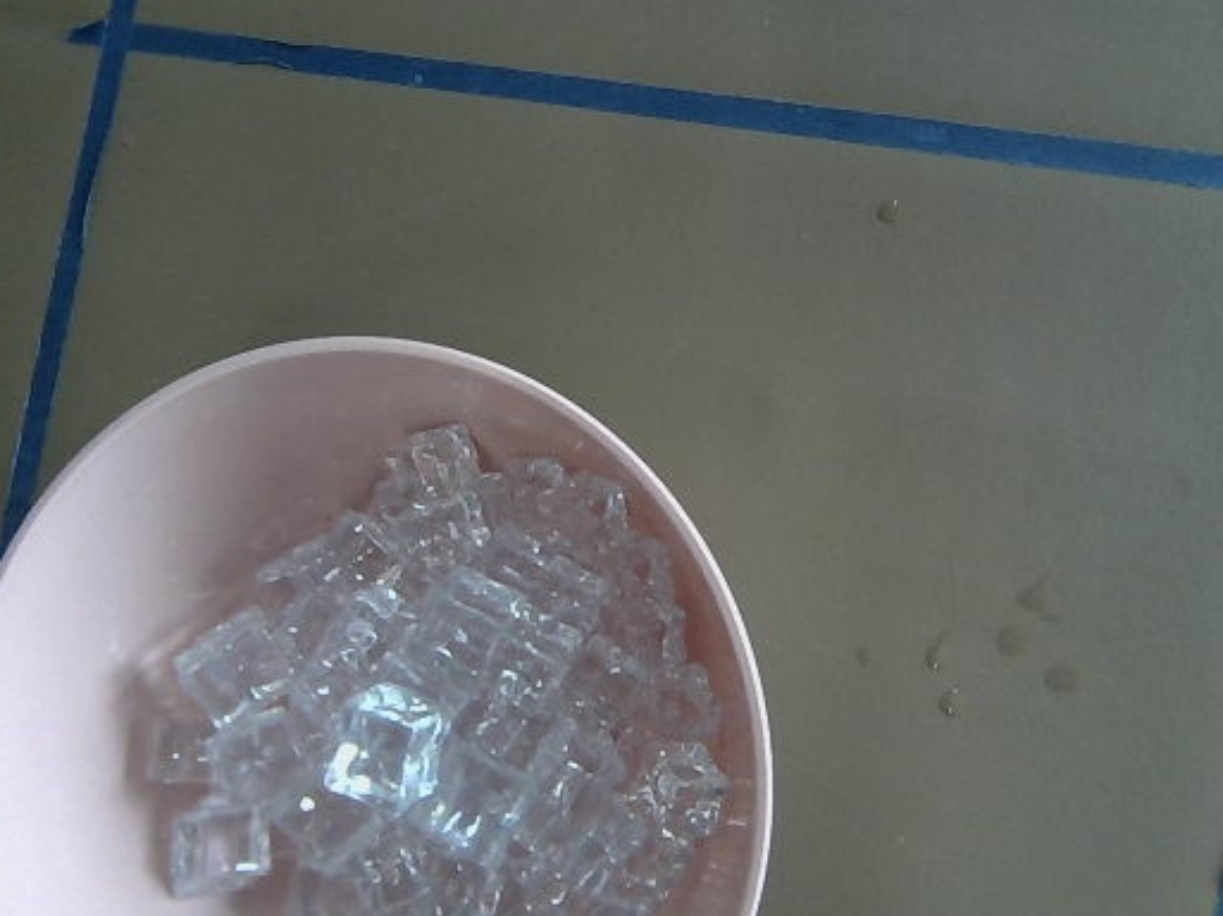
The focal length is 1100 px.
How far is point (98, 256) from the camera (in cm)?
38.0
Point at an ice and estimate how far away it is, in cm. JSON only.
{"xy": [220, 843], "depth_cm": 31.5}
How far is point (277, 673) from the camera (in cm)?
31.4
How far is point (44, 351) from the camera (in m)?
0.380
